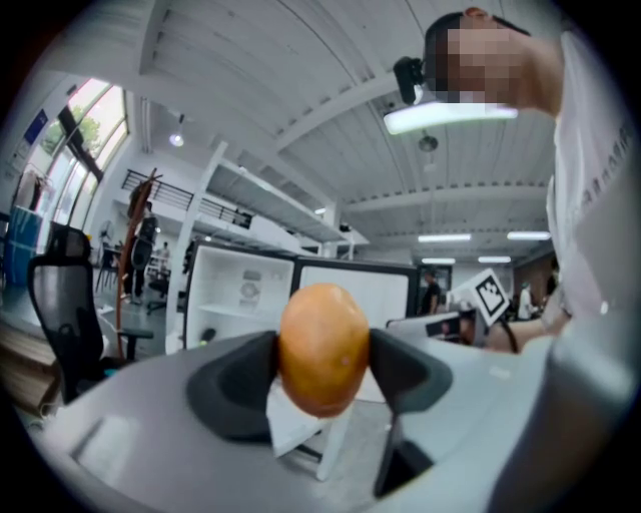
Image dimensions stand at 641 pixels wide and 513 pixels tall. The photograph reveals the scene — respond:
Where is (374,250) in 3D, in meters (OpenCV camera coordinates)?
(1.726, -0.216, 4.870)

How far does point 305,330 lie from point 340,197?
2.959 meters

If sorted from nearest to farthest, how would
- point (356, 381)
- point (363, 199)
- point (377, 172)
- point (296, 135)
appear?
point (356, 381) → point (296, 135) → point (377, 172) → point (363, 199)

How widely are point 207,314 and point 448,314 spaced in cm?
81.5

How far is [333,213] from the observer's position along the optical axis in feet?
8.450

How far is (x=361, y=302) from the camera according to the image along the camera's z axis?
0.446 metres

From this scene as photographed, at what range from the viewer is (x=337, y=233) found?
6.358 feet

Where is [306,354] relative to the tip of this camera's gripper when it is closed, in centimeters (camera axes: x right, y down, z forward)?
(-1.6, -0.1, -3.6)

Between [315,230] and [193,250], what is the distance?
5.274 feet

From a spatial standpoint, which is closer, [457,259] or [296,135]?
[296,135]

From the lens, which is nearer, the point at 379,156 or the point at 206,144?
the point at 379,156

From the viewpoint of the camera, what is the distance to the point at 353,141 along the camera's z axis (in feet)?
5.150

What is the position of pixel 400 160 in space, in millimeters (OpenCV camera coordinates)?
(1039, -1292, 1686)

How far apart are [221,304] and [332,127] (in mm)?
1975

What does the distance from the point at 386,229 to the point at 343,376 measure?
436.7 cm

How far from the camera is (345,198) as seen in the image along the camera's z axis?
288.2cm

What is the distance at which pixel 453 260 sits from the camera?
402.5 centimetres

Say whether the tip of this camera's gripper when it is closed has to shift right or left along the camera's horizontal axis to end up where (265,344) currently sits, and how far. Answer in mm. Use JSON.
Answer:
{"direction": "left", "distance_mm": 38}

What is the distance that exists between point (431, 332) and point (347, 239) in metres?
1.982

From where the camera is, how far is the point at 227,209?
200.00 inches

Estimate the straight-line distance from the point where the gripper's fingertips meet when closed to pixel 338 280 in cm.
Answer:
36.8

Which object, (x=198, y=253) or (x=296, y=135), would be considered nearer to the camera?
(x=198, y=253)

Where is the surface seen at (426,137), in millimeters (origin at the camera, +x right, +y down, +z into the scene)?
(931, -1075, 982)

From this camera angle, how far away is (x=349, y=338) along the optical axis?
0.259 ft

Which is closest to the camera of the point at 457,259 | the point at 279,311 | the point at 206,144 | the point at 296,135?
the point at 279,311

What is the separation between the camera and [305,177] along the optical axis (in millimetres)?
2086

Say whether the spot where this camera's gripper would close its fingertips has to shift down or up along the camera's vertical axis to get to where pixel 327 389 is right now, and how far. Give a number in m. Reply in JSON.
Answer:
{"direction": "down", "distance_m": 0.022}
